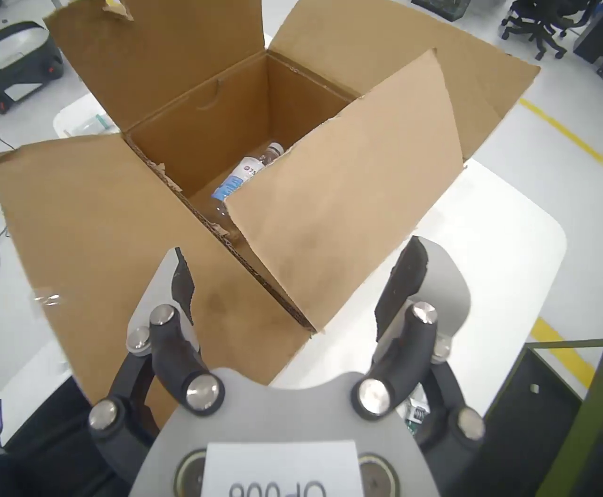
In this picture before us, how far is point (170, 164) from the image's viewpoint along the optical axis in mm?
344

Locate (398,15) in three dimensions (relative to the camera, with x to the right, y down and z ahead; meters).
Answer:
(0.128, -0.271, 0.247)

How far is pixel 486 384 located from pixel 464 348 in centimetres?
5.4

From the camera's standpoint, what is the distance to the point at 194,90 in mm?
301

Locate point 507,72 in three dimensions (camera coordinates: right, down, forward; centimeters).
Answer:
(22.8, -17.8, 20.9)

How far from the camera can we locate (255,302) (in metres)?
0.17

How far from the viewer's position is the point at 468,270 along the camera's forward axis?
1.149 ft

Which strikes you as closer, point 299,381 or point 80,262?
point 80,262

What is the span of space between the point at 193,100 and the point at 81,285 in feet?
0.93

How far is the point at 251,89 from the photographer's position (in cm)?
36.6

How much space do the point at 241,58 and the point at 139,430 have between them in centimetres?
41.7

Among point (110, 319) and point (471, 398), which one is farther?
point (471, 398)

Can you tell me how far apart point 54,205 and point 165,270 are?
146mm

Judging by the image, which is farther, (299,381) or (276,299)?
(299,381)

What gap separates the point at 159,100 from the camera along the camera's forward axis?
275mm

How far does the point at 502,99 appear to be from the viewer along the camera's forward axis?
21.2cm

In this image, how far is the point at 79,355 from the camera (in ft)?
0.39
